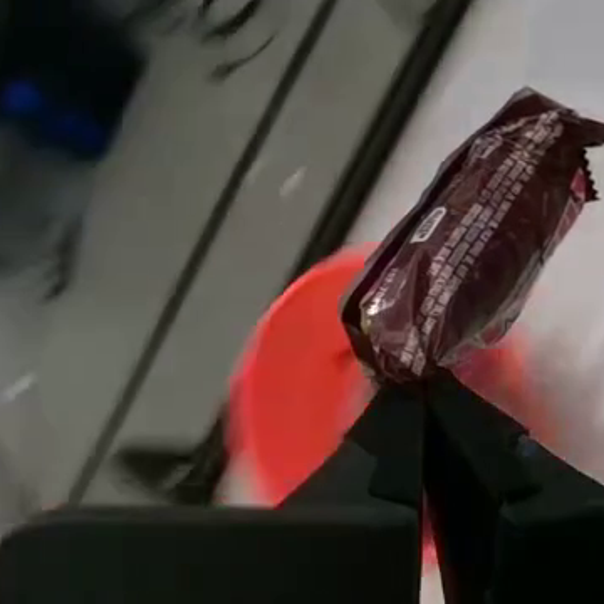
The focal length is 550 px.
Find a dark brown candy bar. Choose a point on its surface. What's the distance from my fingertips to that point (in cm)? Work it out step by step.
Where the fingertips would meet: at (419, 403), depth ≈ 11.0 cm
Dark brown candy bar: at (433, 302), depth ≈ 9.3 cm
Ahead = object depth - fingertip depth = 9.3 - 11.0 = -1.7 cm
Right of the fingertips ≈ 0.1 cm
Down from the fingertips ≈ -2.0 cm
Total distance = sqrt(ahead^2 + right^2 + down^2) = sqrt((-1.7)^2 + 0.1^2 + (-2.0)^2) = 2.6 cm
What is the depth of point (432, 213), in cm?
9.8
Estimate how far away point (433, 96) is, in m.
0.409
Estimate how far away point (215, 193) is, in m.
1.763
